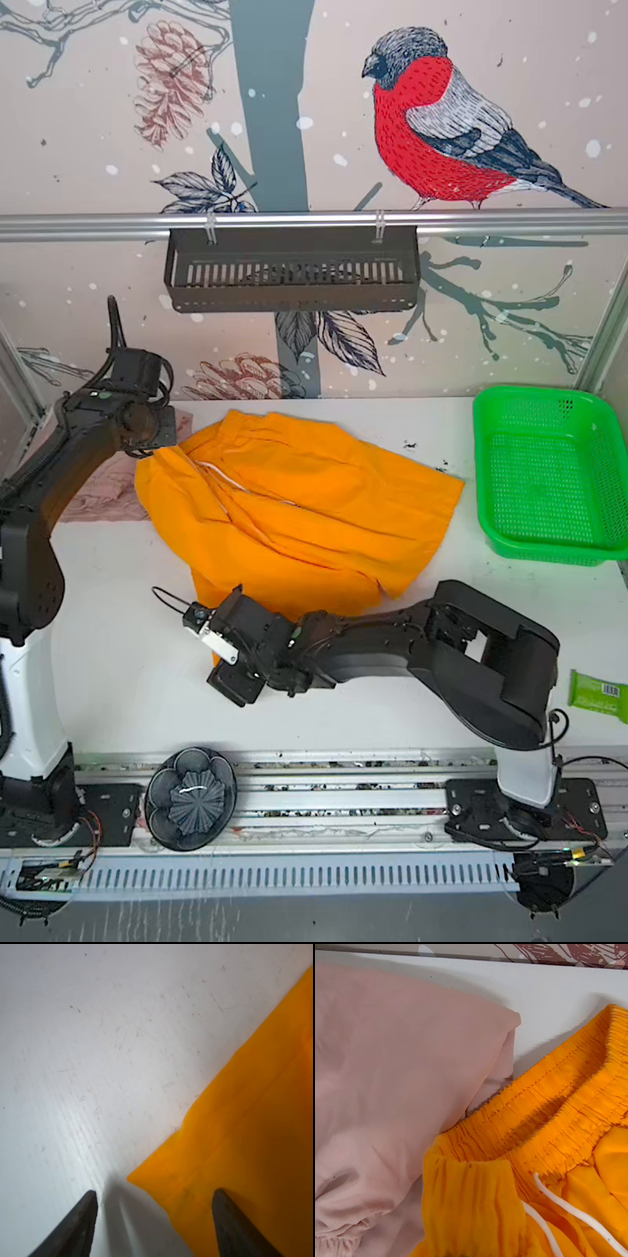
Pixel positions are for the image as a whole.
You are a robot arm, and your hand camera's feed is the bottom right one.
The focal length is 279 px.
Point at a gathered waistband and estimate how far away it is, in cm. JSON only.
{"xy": [572, 1111], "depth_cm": 21.8}
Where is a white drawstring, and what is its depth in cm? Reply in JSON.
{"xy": [593, 1226], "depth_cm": 20.0}
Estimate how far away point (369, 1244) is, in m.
0.228
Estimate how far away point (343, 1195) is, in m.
0.196
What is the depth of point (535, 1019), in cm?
26.5
